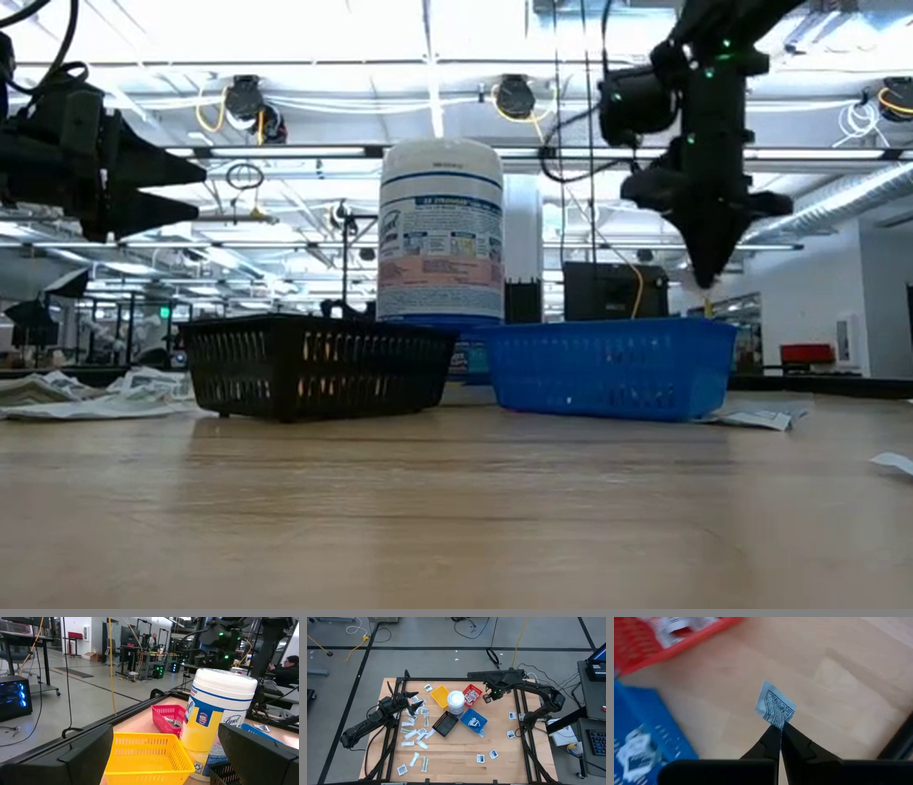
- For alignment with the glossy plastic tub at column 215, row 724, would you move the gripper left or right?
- right
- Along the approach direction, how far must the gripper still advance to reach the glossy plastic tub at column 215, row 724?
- about 15.0cm
